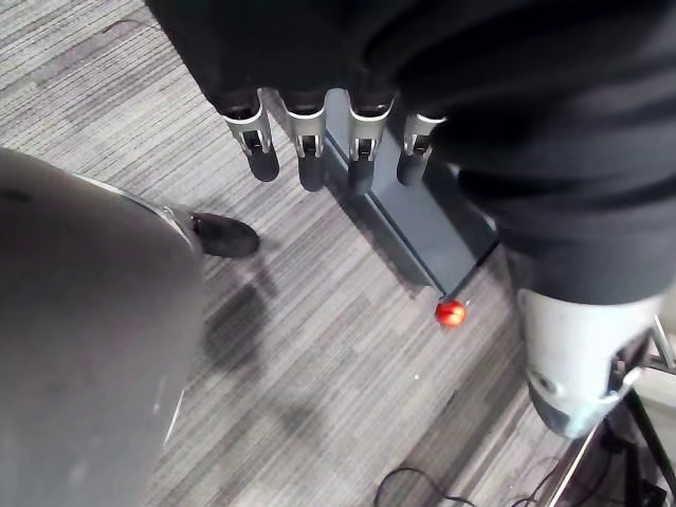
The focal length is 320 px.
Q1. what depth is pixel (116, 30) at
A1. 50.9 cm

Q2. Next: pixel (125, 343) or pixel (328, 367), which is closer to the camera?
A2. pixel (125, 343)

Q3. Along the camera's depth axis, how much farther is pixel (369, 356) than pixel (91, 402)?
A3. 54.4 cm

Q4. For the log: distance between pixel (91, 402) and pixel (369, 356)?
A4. 59.0 cm

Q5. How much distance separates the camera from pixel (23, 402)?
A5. 9.8 cm

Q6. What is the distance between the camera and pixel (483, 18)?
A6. 4.7 cm

